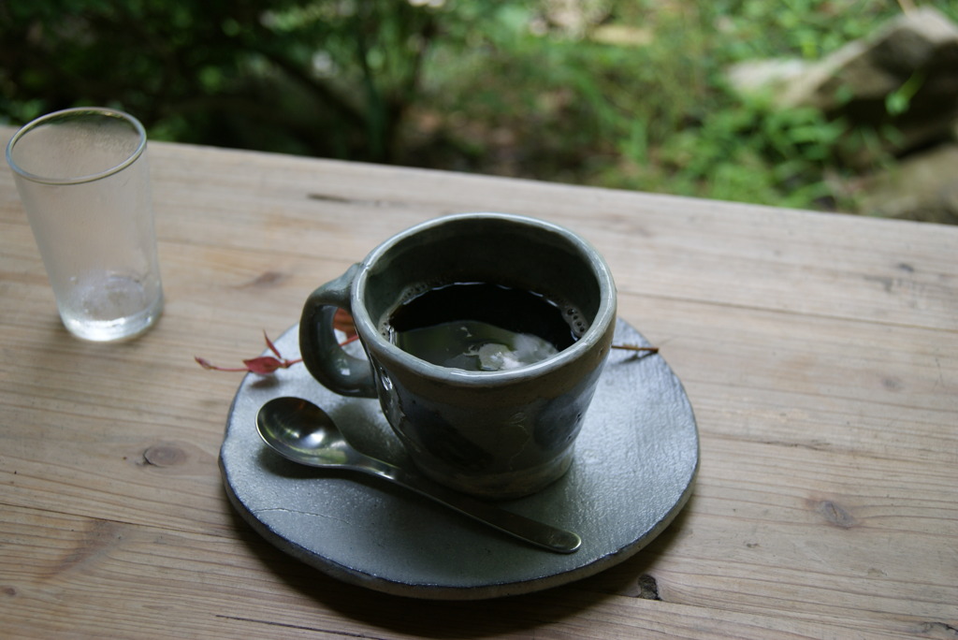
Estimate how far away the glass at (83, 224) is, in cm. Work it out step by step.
Edge pixels: (72, 108), (96, 341)
Real span ≈ 10.4 cm
Apparent span = √((96 - 72)² + (341 - 108)²) = 234 px
Focal length ≈ 1200 px
Distance = focal length · real span / apparent span = 1200 · 10.4 / 234 = 53.3 cm
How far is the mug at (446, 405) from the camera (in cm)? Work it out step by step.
Edge pixels: (299, 343), (612, 343)
Real span ≈ 12.3 cm
Apparent span = 612 - 299 = 313 px
Distance = focal length · real span / apparent span = 1200 · 12.3 / 313 = 47.2 cm
